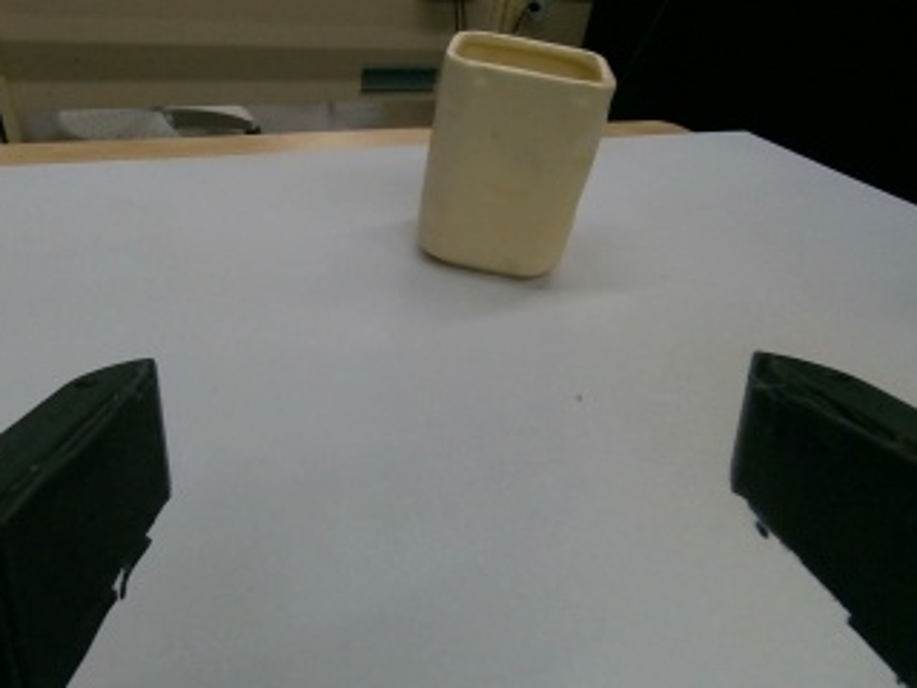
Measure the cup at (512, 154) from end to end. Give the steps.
True size ≈ 13.1 cm
Edges: (489, 272), (535, 41)
Size in pixels = √((535 − 489)² + (272 − 41)²) = 236 px
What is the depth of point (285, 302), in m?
0.309
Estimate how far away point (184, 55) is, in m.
1.339
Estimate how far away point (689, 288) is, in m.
0.368
